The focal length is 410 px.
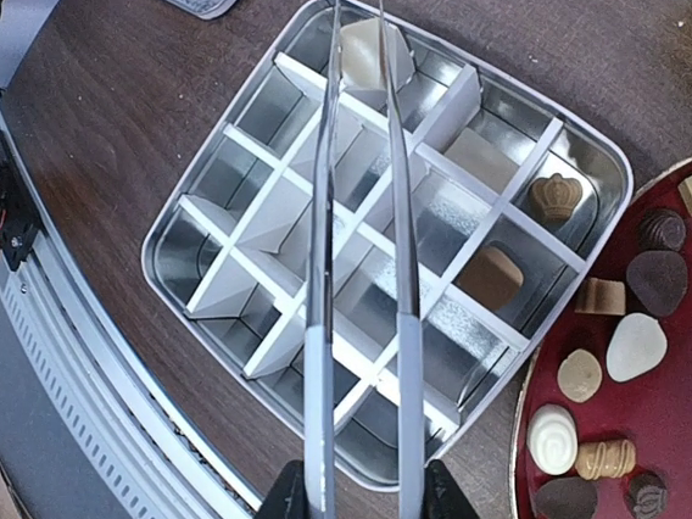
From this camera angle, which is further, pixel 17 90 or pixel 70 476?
pixel 17 90

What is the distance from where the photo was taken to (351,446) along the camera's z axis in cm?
19.1

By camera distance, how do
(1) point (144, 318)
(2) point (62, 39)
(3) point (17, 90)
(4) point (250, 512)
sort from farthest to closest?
(3) point (17, 90) > (2) point (62, 39) > (1) point (144, 318) > (4) point (250, 512)

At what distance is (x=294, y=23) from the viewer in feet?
0.618

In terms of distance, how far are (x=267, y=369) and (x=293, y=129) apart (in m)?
0.135

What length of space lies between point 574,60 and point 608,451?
0.216 m

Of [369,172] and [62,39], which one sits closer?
[369,172]

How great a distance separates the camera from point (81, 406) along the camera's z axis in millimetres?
294

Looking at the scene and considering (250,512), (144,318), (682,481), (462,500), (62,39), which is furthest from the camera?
(62,39)

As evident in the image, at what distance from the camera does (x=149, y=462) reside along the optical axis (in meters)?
0.268

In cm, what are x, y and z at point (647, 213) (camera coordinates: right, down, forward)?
(15.2, -2.3, 17.0)

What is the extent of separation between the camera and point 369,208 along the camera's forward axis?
17.4 cm

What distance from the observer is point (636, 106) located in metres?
0.183

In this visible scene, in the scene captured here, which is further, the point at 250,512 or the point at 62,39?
the point at 62,39

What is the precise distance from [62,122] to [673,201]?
0.493 metres

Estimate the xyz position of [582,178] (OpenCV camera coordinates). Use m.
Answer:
(0.123, -0.042, 0.188)

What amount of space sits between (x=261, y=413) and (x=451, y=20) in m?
0.271

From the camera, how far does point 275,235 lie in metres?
0.224

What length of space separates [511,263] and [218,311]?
155 millimetres

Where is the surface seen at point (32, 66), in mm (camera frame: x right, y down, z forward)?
(-389, -236, 369)

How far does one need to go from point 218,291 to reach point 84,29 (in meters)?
0.364

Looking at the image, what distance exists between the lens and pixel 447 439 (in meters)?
0.157

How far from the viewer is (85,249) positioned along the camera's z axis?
0.302 meters
